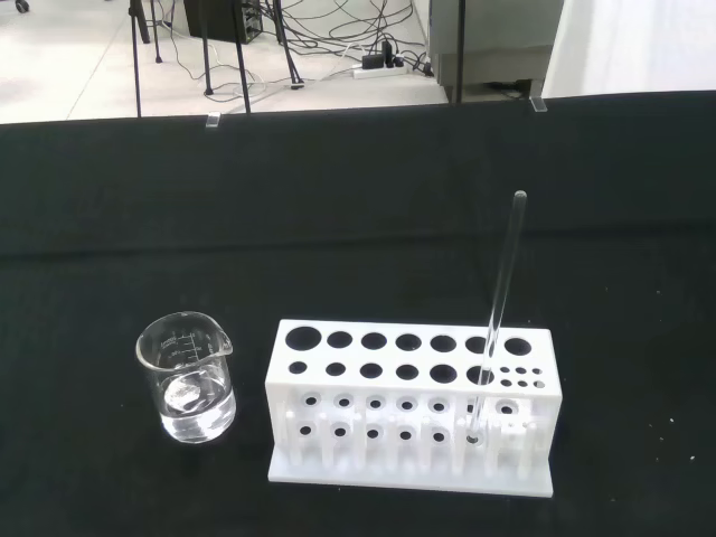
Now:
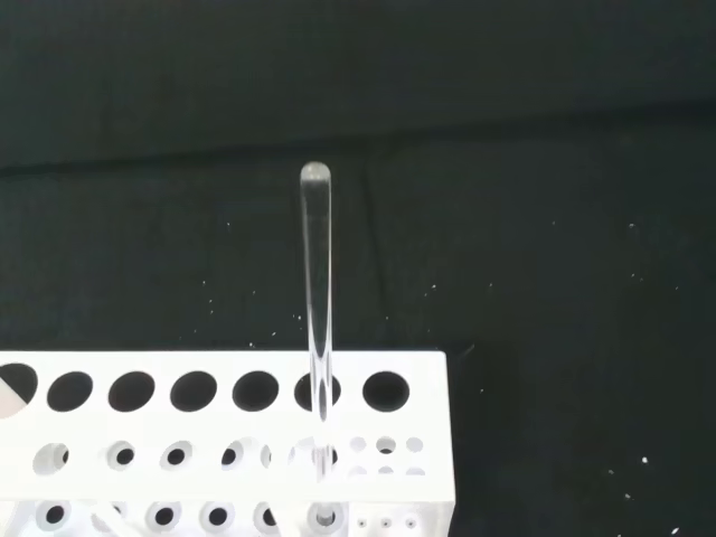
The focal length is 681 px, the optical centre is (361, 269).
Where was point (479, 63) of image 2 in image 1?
[549, 193]
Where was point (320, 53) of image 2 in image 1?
[440, 183]
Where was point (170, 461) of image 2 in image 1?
[397, 377]
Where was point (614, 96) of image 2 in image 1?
[644, 216]
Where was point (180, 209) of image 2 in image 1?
[358, 272]
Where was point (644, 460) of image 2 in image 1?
[673, 420]
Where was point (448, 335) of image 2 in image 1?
hidden
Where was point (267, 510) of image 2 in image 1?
[436, 434]
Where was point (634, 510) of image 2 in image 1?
[668, 446]
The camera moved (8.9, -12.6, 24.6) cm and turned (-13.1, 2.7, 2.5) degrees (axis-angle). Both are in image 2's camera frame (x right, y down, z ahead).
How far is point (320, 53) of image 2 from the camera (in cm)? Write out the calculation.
Match in image 1: (440, 183)
Lens distortion: small
Corrected for the turn = (440, 183) rotated by (13.1, -2.7, -2.5) degrees = (404, 15)
Shift in x = 404 − 320 = 84 px
Pixels from centre = 404 − 361 = 43 px
Depth = (focal length × move right − pixels from centre × move ahead) ÷ shift = (681 × 8.9 − 43 × 24.6) ÷ 84 = (6060.9 − 1057.8) ÷ 84 = 5003.1 ÷ 84 = 59.6 cm
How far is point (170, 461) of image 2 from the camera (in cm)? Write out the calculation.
Match in image 1: (397, 377)
Lens distortion: small
Corrected for the turn = (397, 377) rotated by (13.1, -2.7, -2.5) degrees = (366, 219)
Shift in y = 219 − 461 = -242 px
Pixels from centre = 219 − 269 = -50 px
Depth = (focal length × move down − pixels from centre × move ahead) ÷ shift = (681 × (-12.6) − (-50) × 24.6) ÷ (-242) = (-8580.6 − (-1230)) ÷ (-242) = -7350.6 ÷ (-242) = 30.4 cm
